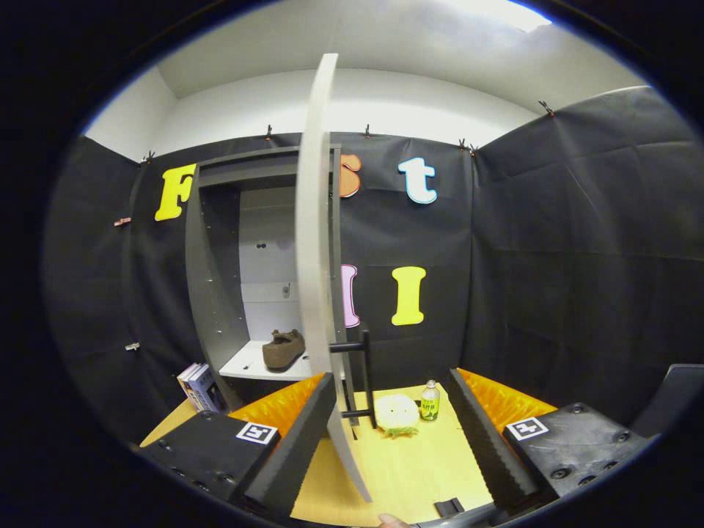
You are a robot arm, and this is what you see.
Say the depth of the cabbage at x=397, y=415. In cm, please. Tell me briefly.
Looks like 59.4 centimeters.
Camera-to-shoe cabinet at x=215, y=293 range? In cm, please. Tell me briefly.
It's 58.4 centimeters away.
Measure the cabbage at x=397, y=415 to the shoe cabinet at x=215, y=293, straight line. In cm, please. Tell me briefly.
Somewhere around 67.2 centimeters.
Compared with pixel x=390, y=404, is pixel x=434, y=296 closer to the camera? Return a boolean.
False
From the camera's point of view, which is nearer: pixel x=455, y=136 or pixel x=537, y=375? Tell me briefly.
Pixel x=537, y=375 is nearer.
Tell me the depth offset from pixel x=205, y=274 to pixel x=434, y=357. In cm, please. Tell me briefly.
About 47.9 centimeters further away.
Roughly how far is pixel x=537, y=375 from pixel x=204, y=242 in the actual scene? In cm, please. Tell me briefly.
Looks like 119.8 centimeters.
